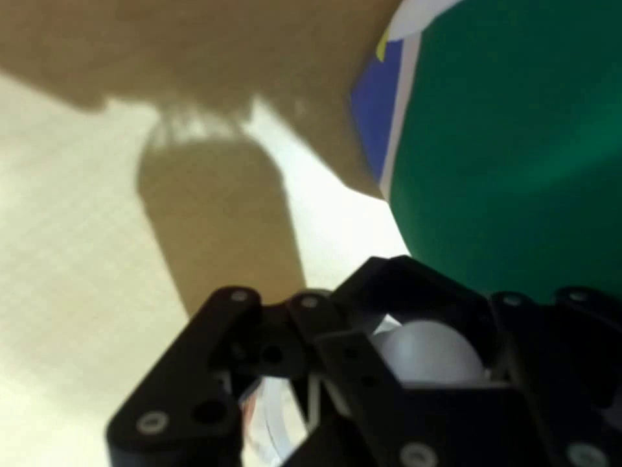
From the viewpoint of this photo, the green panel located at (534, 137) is one hundred thirty-six millimetres away.
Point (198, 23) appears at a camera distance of two hundred nineteen millimetres.
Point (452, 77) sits one hundred sixty-eight millimetres from the camera.
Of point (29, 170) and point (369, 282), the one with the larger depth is point (29, 170).
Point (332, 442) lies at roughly eighty-two millimetres from the camera.
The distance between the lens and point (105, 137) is two hundred thirty-three millimetres.
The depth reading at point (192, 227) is two hundred sixty-five millimetres.
